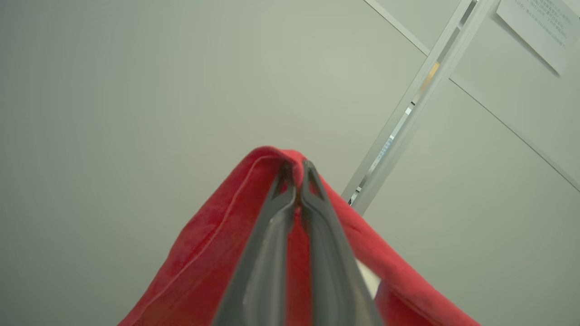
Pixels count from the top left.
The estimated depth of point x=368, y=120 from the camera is 56.2 centimetres.
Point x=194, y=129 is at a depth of 49.0 centimetres.
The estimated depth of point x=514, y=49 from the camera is 56.8 centimetres.
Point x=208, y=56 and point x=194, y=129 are 16.1 centimetres apart.
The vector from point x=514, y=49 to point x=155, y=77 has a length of 91.4 centimetres.
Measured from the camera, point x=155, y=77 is 46.2 centimetres away.
